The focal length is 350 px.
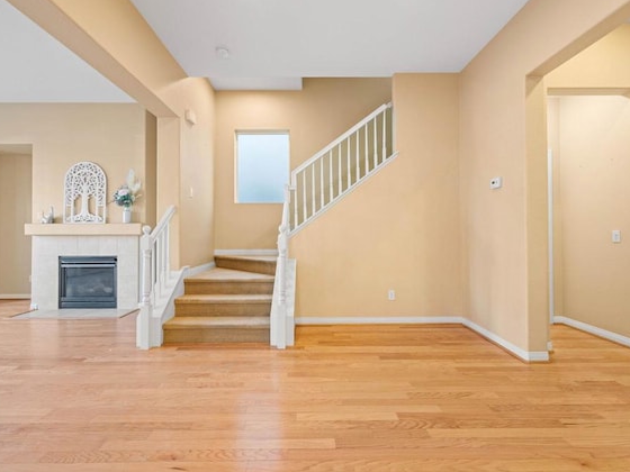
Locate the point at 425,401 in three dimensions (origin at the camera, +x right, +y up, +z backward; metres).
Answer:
(0.73, -1.09, -2.34)

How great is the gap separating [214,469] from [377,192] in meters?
3.48

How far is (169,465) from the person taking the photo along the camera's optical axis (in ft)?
5.53

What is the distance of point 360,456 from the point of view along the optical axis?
1765 millimetres

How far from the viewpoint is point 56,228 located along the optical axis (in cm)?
525

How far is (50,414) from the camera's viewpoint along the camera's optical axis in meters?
2.16

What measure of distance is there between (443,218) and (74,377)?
4.12 metres

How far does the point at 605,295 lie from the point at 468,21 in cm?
315

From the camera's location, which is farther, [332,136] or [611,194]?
[332,136]

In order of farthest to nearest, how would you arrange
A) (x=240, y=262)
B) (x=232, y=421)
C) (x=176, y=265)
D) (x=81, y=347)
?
(x=240, y=262), (x=176, y=265), (x=81, y=347), (x=232, y=421)

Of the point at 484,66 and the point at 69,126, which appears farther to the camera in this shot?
the point at 69,126

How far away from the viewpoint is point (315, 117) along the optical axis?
575 centimetres

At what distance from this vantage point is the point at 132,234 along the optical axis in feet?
17.3

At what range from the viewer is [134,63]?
3.06m

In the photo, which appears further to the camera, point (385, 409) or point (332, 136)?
point (332, 136)

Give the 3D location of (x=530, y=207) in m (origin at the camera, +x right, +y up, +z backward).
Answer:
(1.90, 0.25, -3.16)

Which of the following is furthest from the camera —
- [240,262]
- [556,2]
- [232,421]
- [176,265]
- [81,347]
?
[240,262]

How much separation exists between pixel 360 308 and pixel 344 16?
3.17m

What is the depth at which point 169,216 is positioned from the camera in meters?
3.93

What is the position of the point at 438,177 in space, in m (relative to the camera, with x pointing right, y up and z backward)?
(1.54, 0.74, -4.48)

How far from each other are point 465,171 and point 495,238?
3.43 feet

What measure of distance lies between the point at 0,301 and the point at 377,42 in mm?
7142

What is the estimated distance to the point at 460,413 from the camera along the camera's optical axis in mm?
2195
